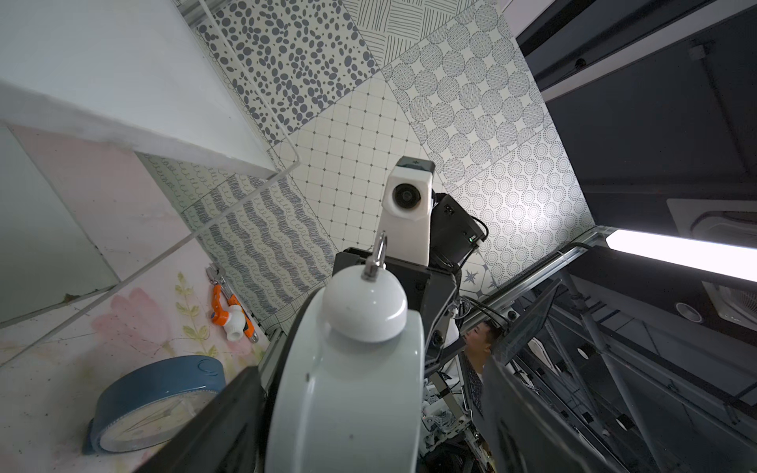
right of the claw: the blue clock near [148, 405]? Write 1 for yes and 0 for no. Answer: 0
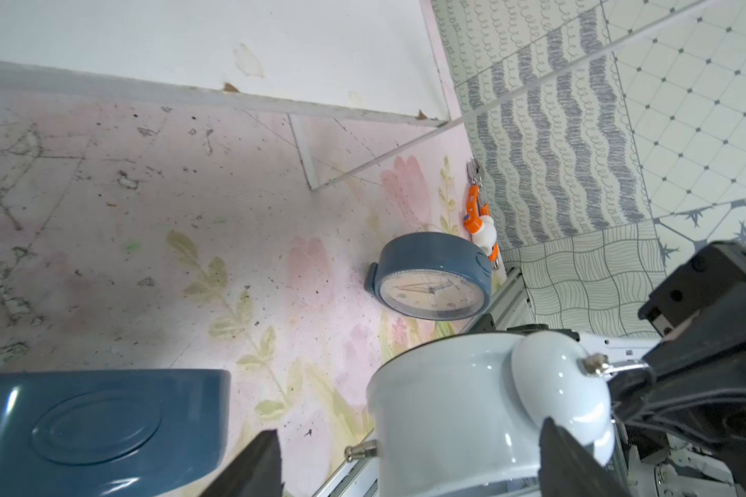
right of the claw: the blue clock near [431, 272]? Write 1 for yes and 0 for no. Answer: 1
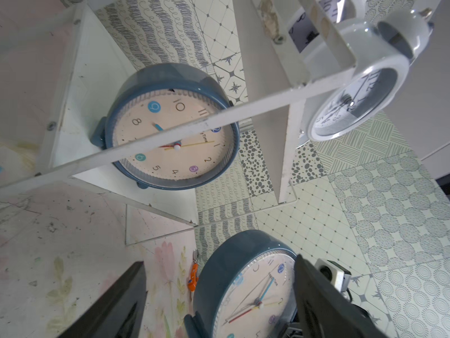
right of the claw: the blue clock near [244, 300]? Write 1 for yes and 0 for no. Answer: 1
